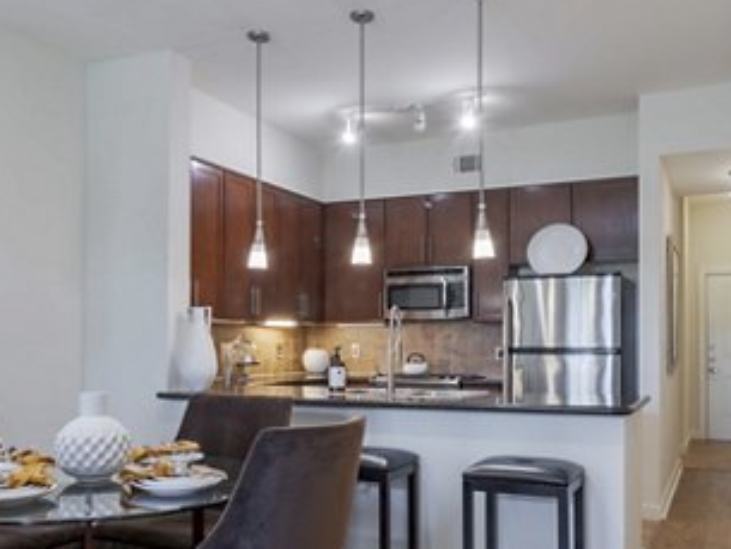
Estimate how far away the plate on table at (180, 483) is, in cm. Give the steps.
Opposite edges: (143, 492), (224, 471)
Physical size ≈ 23.9 cm
Apparent size = √((224 − 143)² + (492 − 471)²) = 84 px
Focal length ≈ 770 px
Distance = focal length × physical size ÷ apparent size = 770 × 23.9 ÷ 84 = 219.1 cm
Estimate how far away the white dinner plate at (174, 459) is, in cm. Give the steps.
Opposite edges: (136, 461), (203, 454)
Physical size ≈ 22.0 cm
Apparent size = √((203 − 136)² + (461 − 454)²) = 67 px
Distance = focal length × physical size ÷ apparent size = 770 × 22.0 ÷ 67 = 252.8 cm
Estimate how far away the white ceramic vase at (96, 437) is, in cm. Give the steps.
Opposite edges: (91, 391), (91, 483)
Physical size ≈ 27.6 cm
Apparent size = 483 − 391 = 92 px
Distance = focal length × physical size ÷ apparent size = 770 × 27.6 ÷ 92 = 231.0 cm
